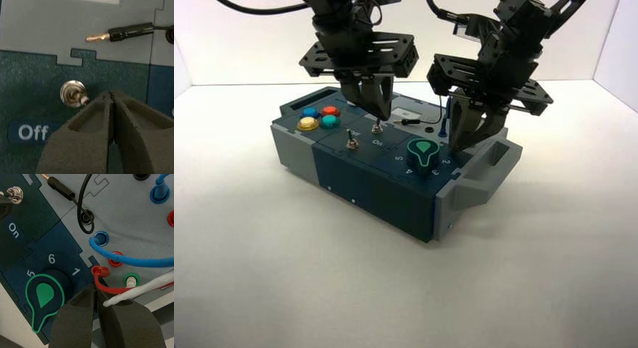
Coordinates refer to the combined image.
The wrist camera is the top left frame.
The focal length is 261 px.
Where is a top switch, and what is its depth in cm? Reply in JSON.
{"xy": [73, 93], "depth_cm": 17.4}
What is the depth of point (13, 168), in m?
0.170
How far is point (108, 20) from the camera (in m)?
0.177
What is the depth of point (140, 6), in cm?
18.1
